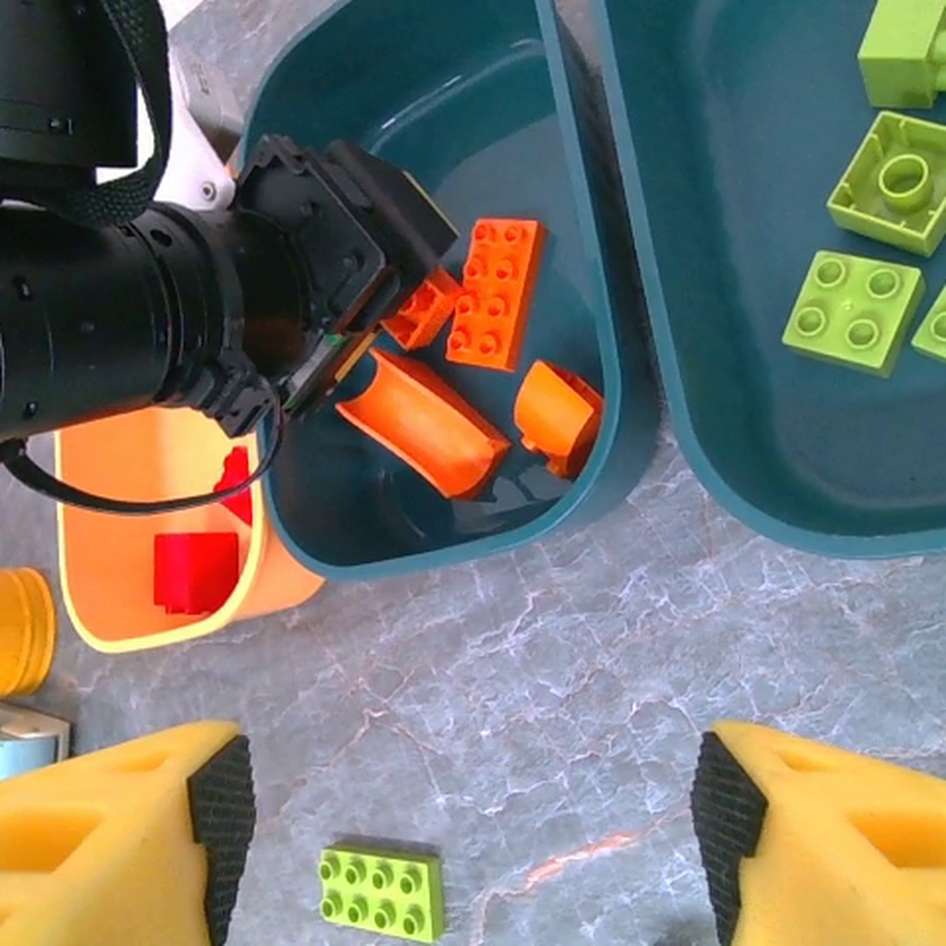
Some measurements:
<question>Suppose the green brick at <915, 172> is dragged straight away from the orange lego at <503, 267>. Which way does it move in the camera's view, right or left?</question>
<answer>right</answer>
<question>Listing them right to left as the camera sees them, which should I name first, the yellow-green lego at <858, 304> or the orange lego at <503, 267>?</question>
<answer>the yellow-green lego</answer>
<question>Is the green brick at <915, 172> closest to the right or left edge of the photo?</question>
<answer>right</answer>
